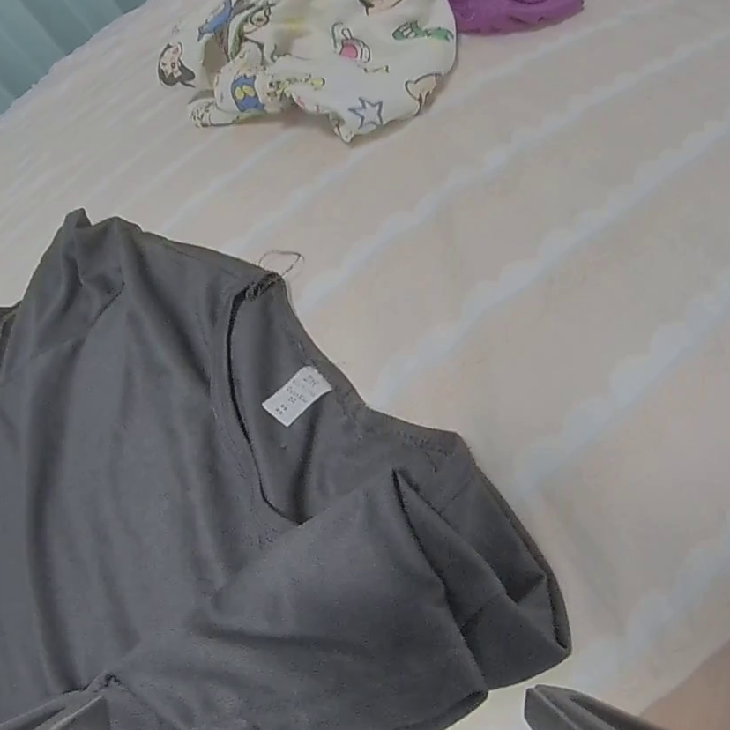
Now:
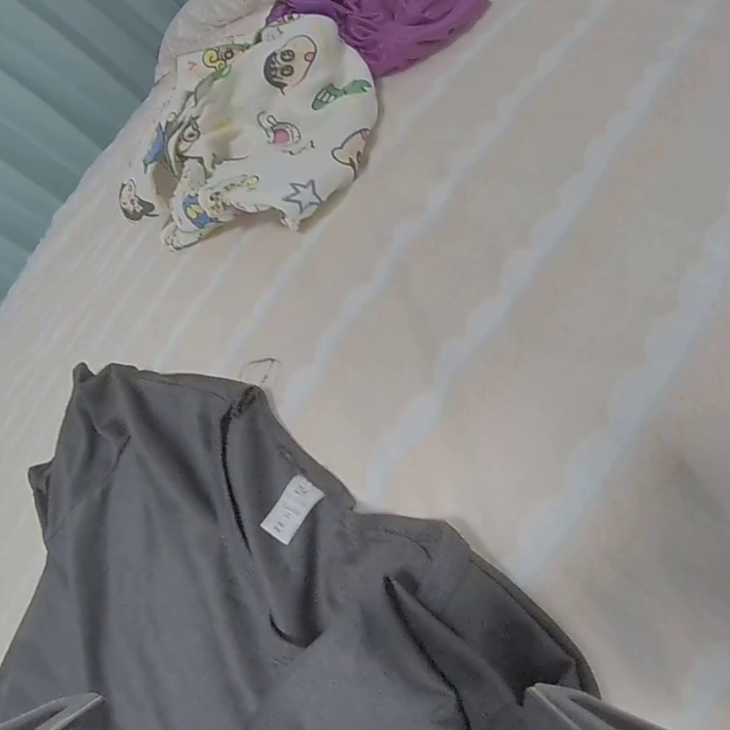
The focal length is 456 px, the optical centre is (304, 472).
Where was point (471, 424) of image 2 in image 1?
[488, 360]
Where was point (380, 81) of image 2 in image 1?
[461, 37]
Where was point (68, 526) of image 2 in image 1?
[26, 375]
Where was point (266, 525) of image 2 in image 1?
[268, 406]
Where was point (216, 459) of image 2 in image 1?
[220, 334]
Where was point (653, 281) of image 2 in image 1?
[668, 293]
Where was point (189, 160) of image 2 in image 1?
[250, 43]
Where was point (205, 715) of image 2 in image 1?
[163, 584]
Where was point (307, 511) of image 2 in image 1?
[312, 400]
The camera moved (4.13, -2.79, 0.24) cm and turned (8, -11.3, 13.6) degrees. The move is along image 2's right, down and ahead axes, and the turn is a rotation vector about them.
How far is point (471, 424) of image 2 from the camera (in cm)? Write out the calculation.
Match in image 1: (488, 360)
Lens distortion: too large to triangulate
Estimated depth ≈ 18.3 cm
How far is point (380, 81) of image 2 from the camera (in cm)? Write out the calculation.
Match in image 1: (461, 37)
Lens distortion: too large to triangulate
Estimated depth ≈ 31.6 cm
